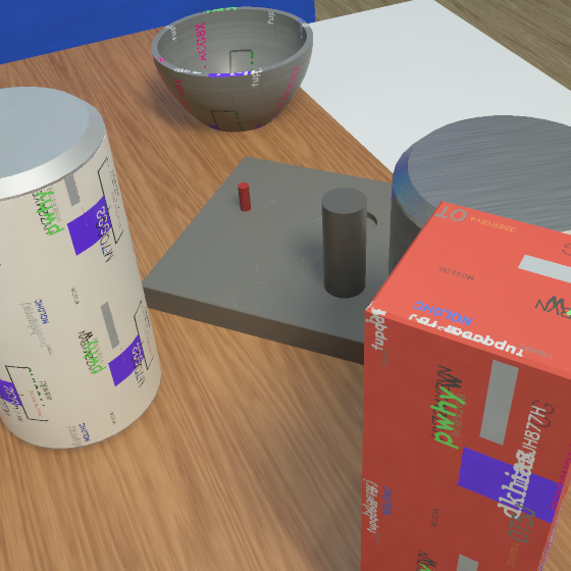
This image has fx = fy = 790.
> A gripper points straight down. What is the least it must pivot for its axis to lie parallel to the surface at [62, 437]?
0°
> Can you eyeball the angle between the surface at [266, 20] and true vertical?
8°
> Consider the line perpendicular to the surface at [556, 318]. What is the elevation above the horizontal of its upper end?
90°
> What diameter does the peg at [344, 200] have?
1.8 cm
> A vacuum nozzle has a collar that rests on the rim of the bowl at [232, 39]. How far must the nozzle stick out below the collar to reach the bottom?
4.3 cm
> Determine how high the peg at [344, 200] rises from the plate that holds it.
4.5 cm
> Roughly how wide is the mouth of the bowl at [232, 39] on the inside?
8.8 cm
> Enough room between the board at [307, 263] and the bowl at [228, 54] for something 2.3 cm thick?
yes
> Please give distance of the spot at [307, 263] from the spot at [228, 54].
20.9 cm
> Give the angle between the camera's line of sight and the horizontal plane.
41°
